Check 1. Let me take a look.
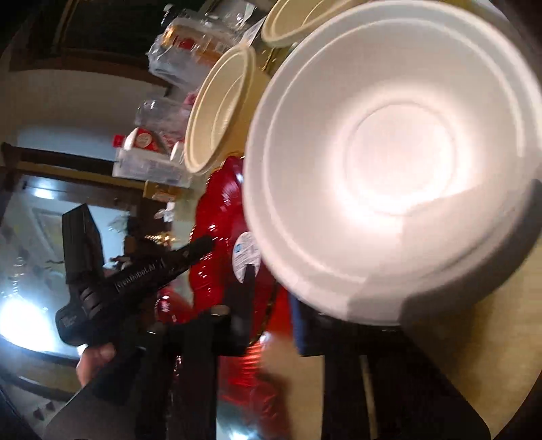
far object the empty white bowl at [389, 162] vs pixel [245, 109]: Pixel [245, 109]
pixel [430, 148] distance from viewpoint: 7 centimeters
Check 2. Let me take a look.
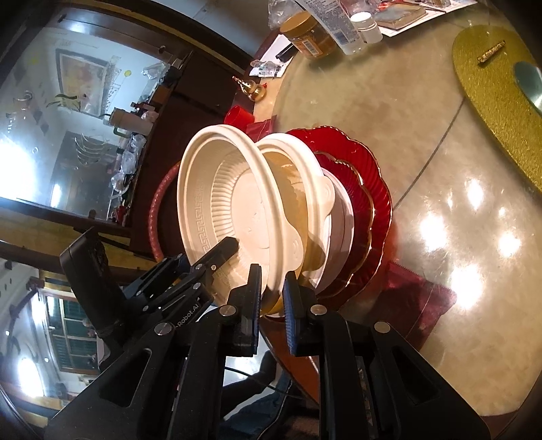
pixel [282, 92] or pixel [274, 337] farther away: Pixel [282, 92]
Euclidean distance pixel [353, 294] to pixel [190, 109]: 122 centimeters
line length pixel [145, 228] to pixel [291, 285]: 100 centimeters
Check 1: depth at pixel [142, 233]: 121 centimeters
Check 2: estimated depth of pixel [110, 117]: 73 centimeters
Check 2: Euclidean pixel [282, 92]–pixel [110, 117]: 94 centimeters
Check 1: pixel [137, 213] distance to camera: 126 centimeters
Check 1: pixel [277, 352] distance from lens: 17 centimeters
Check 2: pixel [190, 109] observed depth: 101 centimeters
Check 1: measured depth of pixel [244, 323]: 8 centimeters
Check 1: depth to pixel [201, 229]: 22 centimeters
